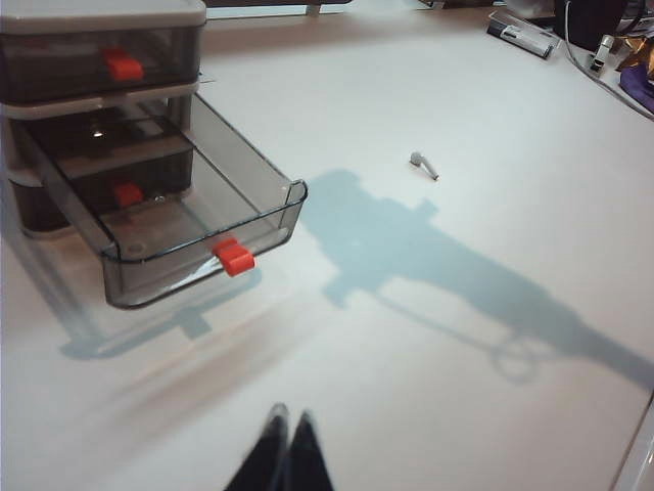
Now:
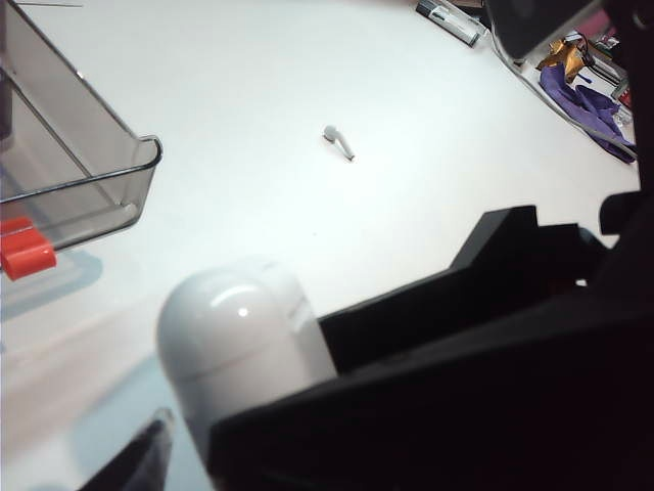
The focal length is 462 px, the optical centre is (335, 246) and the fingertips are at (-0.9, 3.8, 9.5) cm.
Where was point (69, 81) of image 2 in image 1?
[240, 145]
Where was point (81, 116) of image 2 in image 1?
[250, 169]
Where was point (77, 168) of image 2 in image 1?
[249, 207]
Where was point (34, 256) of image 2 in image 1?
[243, 260]
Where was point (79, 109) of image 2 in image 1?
[248, 165]
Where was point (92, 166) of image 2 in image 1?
[259, 205]
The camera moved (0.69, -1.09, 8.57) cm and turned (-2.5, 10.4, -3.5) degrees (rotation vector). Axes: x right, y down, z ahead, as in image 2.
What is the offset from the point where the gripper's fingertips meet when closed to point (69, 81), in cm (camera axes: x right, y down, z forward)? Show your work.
In image 1: (240, 145)
Lens distortion: small
With the camera's turn undone = (240, 145) rotated by (2.5, -10.4, 3.5) degrees = (154, 109)
Disparity in x = 154 − 69 = 85 px
Pixels from centre = 154 − 335 = -181 px
Depth = (focal length × move right − pixels from centre × move ahead) / disparity = (462 × 0.69 − (-181) × 8.57) / 85 = (318.78 − (-1551.17)) / 85 = 1869.95 / 85 = 22.0 cm
Right of the camera ≈ -12.5 cm
Down from the camera ≈ -7.8 cm
Offset = (right, down, depth) − fingertips = (-12.5, -7.8, 22.0) − (-0.9, 3.8, 9.5) = (-11.6, -11.6, 12.5) cm
Between the fingers? no
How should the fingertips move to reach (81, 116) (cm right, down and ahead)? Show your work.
In image 1: (250, 169)
Lens distortion: small
With the camera's turn undone = (250, 169) rotated by (2.5, -10.4, 3.5) degrees = (164, 136)
Disparity in x = 164 − 81 = 83 px
Pixels from centre = 164 − 335 = -171 px
Depth = (focal length × move right − pixels from centre × move ahead) / disparity = (462 × 0.69 − (-171) × 8.57) / 83 = (318.78 − (-1465.47)) / 83 = 1784.25 / 83 = 21.5 cm
Right of the camera = (x − centre x) × depth / focal length = (81 − 335) × 21.5 / 462 = -11.8 cm
Down from the camera = (y − centre y) × depth / focal length = (116 − 246) × 21.5 / 462 = -6.0 cm
Offset = (right, down, depth) − fingertips = (-11.8, -6.0, 21.5) − (-0.9, 3.8, 9.5) = (-10.9, -9.8, 12.0) cm
Between the fingers? no
